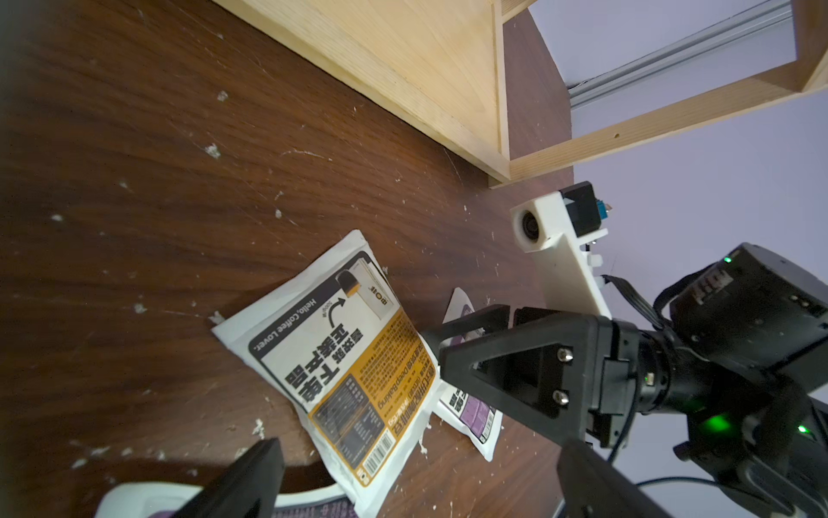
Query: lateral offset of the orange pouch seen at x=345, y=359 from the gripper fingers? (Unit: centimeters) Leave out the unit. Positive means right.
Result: -4
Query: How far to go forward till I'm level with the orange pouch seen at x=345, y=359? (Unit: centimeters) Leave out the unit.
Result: 6
